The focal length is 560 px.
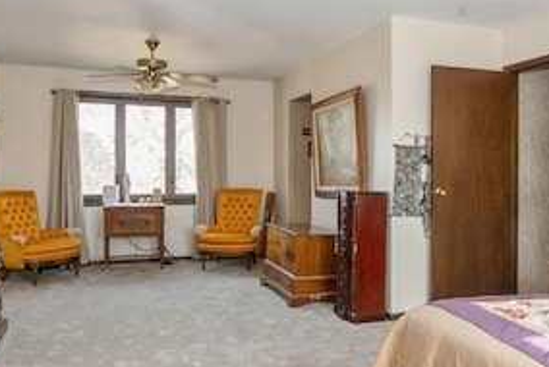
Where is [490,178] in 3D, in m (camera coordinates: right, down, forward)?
(1.79, -0.04, 4.39)

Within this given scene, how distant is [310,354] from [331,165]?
7.85 feet

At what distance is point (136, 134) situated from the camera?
745 centimetres

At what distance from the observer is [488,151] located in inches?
172

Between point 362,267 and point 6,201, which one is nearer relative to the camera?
point 362,267

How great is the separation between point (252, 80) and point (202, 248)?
95.5 inches

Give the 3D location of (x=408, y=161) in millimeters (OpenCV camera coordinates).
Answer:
(1087, -178, 4330)

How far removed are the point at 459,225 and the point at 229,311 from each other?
2.00 metres

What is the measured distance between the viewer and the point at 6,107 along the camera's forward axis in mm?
6972

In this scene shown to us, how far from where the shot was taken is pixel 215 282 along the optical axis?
5.92 meters

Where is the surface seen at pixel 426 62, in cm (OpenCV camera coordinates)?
(124, -98, 438)

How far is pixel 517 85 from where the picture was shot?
448cm

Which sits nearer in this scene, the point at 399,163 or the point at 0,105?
the point at 399,163

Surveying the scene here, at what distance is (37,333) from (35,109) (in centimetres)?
360

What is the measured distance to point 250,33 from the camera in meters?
5.07

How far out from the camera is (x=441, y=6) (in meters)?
4.00

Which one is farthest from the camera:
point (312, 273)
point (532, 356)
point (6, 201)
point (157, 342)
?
point (6, 201)

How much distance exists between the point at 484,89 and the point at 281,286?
251cm

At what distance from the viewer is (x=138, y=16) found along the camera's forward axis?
15.1 feet

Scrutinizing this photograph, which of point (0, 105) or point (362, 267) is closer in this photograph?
point (362, 267)

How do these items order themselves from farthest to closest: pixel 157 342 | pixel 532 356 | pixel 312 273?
1. pixel 312 273
2. pixel 157 342
3. pixel 532 356

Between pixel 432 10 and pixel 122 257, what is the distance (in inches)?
192

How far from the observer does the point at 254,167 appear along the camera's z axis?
25.3ft
